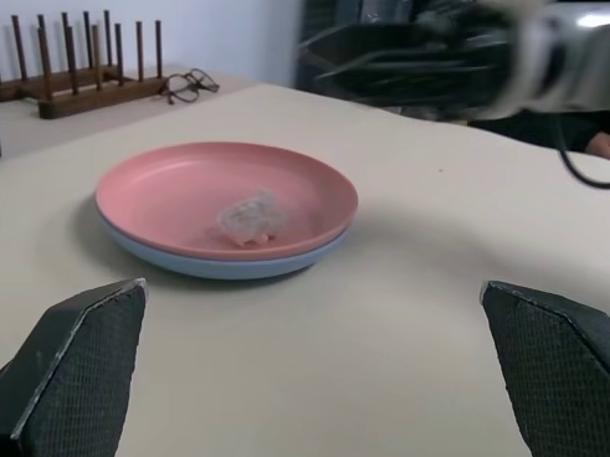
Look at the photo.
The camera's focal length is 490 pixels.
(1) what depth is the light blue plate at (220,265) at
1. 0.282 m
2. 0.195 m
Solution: 1. 0.282 m
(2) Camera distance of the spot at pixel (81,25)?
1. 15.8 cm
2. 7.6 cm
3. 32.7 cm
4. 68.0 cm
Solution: 4. 68.0 cm
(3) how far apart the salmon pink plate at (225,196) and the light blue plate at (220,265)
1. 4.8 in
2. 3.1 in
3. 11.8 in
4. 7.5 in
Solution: 1. 4.8 in
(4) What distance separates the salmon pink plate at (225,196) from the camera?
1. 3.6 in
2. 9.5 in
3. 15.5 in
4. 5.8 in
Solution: 3. 15.5 in
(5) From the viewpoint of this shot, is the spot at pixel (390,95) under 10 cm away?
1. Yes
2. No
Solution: 2. No
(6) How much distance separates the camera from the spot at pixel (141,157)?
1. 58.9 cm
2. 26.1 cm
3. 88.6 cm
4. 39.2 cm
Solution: 4. 39.2 cm
